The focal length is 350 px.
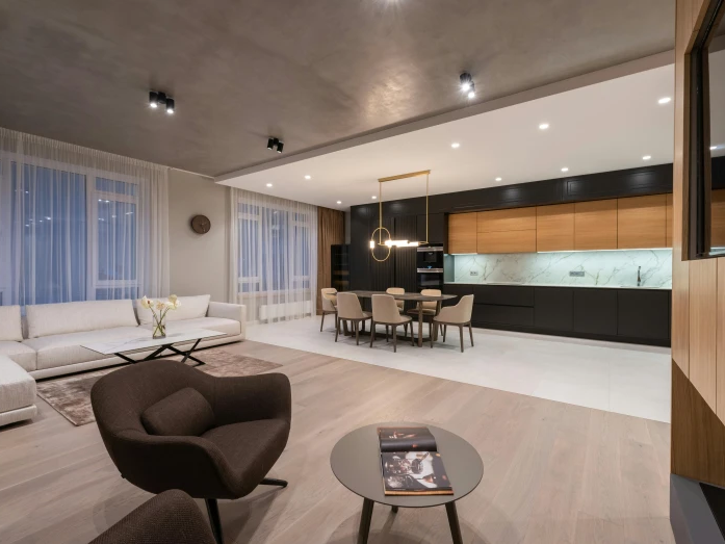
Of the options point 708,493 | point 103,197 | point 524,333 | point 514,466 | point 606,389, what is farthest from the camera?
point 524,333

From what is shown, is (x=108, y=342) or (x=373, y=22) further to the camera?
(x=108, y=342)

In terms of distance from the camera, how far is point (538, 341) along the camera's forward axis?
18.4ft

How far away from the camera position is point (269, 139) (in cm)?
438

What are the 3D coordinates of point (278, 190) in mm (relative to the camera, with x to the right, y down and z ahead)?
(-1711, -1649, 7070)

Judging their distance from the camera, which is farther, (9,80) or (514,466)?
(9,80)

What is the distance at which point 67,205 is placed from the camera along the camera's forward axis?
184 inches

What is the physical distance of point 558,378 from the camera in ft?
12.3

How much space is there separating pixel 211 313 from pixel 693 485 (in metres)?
5.90

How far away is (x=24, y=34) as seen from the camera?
2.45 m

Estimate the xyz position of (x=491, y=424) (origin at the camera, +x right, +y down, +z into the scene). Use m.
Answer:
(0.98, 1.17, 2.64)

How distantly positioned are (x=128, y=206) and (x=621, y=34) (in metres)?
6.10

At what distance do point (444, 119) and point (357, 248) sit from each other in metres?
5.25

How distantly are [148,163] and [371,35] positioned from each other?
4621mm

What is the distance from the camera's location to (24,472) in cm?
209

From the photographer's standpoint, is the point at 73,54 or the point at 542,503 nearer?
the point at 542,503

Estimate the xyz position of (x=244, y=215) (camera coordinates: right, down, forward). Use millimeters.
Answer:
(-2418, -1157, 7170)

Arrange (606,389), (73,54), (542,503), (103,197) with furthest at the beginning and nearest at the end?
(103,197) → (606,389) → (73,54) → (542,503)

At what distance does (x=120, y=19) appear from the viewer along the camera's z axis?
2.30 meters

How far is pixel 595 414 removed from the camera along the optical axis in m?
2.82

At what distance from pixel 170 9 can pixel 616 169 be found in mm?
5874

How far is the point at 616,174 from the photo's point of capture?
5287mm

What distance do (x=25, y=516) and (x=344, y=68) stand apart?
339 centimetres
